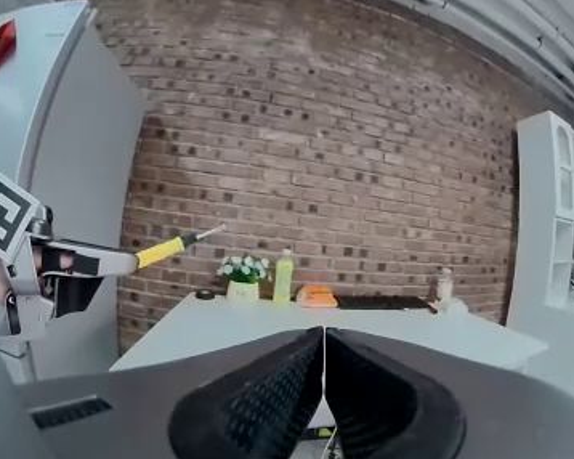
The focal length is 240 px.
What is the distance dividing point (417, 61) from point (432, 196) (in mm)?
786

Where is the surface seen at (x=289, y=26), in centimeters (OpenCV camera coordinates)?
(-2.4, -101.0, 99.2)

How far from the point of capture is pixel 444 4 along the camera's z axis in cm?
89.6

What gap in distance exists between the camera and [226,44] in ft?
3.189

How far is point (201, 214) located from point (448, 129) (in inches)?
52.12

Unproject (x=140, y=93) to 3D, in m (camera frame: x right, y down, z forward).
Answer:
(-0.593, -0.513, 0.821)

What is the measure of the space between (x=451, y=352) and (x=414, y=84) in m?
1.270

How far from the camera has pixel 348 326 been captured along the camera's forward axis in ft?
2.545

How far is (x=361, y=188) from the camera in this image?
3.438ft

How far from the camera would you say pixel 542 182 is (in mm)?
901

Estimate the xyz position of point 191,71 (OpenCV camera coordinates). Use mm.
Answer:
(-457, -704, 965)

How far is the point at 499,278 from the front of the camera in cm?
114.0

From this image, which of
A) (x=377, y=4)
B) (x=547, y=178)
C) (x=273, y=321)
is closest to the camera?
(x=273, y=321)

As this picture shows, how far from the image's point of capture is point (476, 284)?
112.3 cm

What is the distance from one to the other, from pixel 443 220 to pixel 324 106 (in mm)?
833

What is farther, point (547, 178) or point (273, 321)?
point (547, 178)

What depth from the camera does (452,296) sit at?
3.639 feet

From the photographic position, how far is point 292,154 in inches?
40.07

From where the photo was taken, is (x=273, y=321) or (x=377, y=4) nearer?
(x=273, y=321)

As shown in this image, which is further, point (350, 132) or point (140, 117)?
point (350, 132)

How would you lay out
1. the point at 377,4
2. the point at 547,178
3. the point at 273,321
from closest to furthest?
the point at 273,321 < the point at 547,178 < the point at 377,4

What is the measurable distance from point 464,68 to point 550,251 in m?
1.230

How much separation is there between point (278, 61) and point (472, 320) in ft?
4.736
